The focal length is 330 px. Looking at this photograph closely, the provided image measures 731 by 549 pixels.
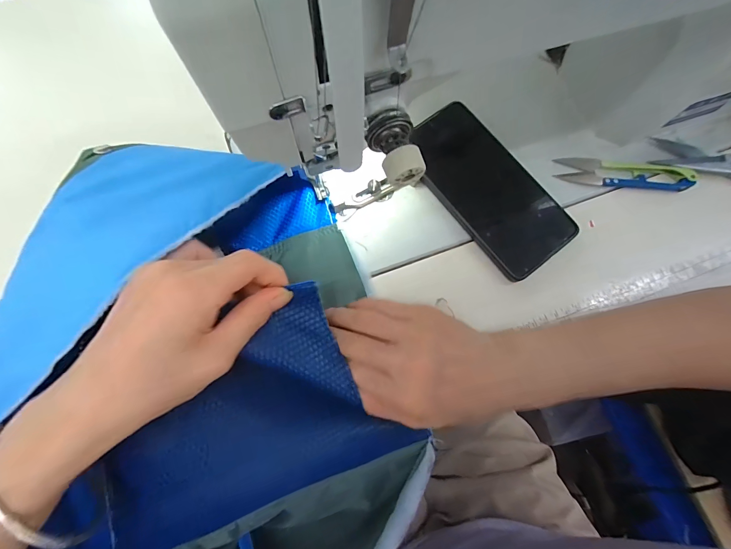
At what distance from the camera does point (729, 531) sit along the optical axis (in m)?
0.442

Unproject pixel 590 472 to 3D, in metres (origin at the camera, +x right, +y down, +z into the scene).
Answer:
(0.527, 0.463, 0.769)

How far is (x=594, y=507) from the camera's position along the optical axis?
76.2 cm

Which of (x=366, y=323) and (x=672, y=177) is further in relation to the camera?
(x=672, y=177)

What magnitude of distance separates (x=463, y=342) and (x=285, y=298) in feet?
0.385

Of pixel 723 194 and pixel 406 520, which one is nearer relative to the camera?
pixel 406 520

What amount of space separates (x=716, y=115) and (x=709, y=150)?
32 millimetres

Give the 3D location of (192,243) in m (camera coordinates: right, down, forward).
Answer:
(-0.113, -0.020, 0.215)

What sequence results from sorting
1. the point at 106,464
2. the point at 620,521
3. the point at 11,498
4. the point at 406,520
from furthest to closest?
the point at 620,521 → the point at 406,520 → the point at 106,464 → the point at 11,498

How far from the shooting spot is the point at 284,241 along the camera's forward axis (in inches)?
10.99

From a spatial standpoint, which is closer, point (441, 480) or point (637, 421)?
point (441, 480)

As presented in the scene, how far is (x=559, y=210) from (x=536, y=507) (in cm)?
33.6

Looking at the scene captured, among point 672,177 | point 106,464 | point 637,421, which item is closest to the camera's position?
point 106,464

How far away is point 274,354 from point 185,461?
0.099 meters

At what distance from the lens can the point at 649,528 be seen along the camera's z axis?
0.709 m

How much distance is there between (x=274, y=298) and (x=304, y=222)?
9.7cm

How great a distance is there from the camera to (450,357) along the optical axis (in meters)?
0.205

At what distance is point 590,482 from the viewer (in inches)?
30.24

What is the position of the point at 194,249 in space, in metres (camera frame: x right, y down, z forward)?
(-0.112, -0.016, 0.215)

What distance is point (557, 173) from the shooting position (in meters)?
0.301

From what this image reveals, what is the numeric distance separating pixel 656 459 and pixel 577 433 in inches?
7.90

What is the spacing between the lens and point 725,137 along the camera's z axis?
29.7cm

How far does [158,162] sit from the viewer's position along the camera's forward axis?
0.239m
